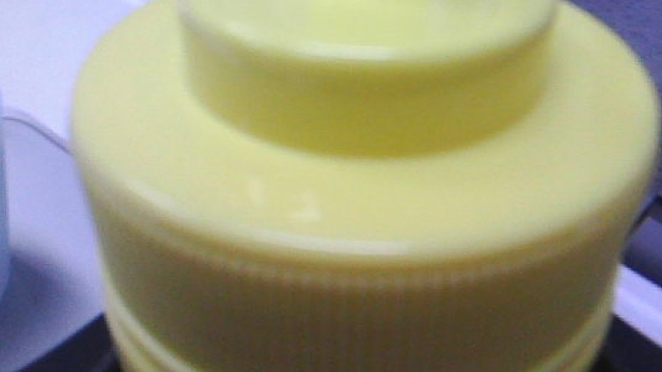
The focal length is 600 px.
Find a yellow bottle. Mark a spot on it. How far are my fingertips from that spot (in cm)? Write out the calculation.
Where the fingertips would meet: pixel (364, 296), depth ~ 11.7 cm
Yellow bottle: pixel (368, 156), depth ~ 5.4 cm
Forward = object depth - fingertip depth = 5.4 - 11.7 = -6.3 cm
Right of the fingertips ~ 0.0 cm
Down from the fingertips ~ -3.0 cm
Distance = sqrt(forward**2 + right**2 + down**2) = sqrt((-6.3)**2 + 0.0**2 + (-3.0)**2) = 7.0 cm
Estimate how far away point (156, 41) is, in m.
0.067
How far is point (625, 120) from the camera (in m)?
0.060
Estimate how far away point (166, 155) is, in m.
0.054
